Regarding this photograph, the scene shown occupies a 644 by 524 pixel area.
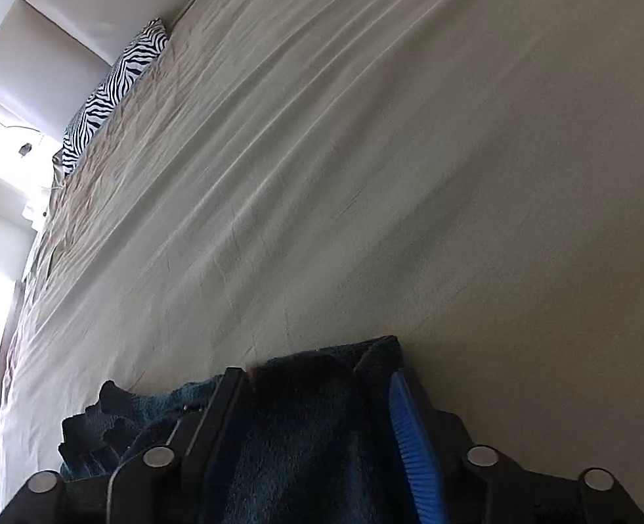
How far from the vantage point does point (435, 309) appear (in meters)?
0.155

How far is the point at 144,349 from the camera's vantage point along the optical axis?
11.83 inches

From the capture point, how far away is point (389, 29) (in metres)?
0.264

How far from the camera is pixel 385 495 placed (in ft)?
0.394

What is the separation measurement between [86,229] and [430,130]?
0.665 metres

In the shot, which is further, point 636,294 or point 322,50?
point 322,50

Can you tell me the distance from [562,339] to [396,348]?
0.062 metres

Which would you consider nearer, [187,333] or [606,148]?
[606,148]

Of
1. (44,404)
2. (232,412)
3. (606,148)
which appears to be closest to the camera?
(232,412)

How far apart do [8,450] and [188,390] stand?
2.107 ft

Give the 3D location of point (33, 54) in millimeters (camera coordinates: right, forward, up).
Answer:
(-1159, 1184, 849)

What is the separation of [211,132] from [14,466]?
61.2 centimetres

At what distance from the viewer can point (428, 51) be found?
22.4 cm

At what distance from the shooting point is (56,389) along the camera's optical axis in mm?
435

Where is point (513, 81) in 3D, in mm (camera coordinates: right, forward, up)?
(94, 173, 91)

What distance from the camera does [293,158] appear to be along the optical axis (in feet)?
0.874

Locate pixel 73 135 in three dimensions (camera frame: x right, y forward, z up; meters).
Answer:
(-0.907, 1.246, 0.471)

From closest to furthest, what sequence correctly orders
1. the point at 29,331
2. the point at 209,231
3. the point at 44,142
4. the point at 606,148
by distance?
the point at 606,148, the point at 209,231, the point at 29,331, the point at 44,142

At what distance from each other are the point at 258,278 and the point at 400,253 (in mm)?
95

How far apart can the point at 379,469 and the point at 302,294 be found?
103mm

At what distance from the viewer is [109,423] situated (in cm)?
27.6

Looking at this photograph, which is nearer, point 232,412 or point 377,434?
point 232,412

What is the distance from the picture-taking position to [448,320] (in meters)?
0.149
